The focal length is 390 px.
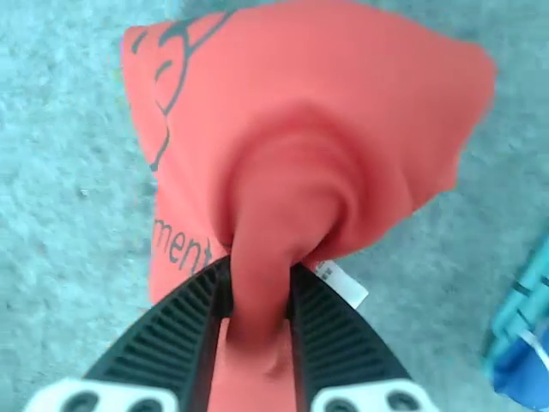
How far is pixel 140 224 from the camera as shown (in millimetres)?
221

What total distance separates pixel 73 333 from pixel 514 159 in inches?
10.88

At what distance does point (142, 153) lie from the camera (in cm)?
20.9

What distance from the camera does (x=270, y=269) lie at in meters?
0.121

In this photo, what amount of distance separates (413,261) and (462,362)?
7.7cm

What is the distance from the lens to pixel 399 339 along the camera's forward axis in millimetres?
238

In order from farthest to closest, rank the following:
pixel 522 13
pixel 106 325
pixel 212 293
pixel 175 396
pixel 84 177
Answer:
pixel 106 325, pixel 84 177, pixel 522 13, pixel 212 293, pixel 175 396

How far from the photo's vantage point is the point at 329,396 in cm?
7.5

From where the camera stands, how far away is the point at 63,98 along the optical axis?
0.203 meters

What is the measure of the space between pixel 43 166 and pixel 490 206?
0.246 metres

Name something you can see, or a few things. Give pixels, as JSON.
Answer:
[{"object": "small white label", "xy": [343, 287]}, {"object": "red shirt", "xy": [300, 146]}]

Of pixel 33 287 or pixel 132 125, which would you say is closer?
pixel 132 125

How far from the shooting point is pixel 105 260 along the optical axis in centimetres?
22.8

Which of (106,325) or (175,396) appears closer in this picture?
(175,396)

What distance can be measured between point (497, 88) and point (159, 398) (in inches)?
7.97

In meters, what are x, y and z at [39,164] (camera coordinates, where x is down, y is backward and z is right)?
(-0.023, -0.213, -0.134)

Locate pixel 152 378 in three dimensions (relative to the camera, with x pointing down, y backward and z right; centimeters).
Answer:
(3.6, -8.1, -2.7)

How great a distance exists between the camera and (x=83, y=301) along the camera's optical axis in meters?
0.236
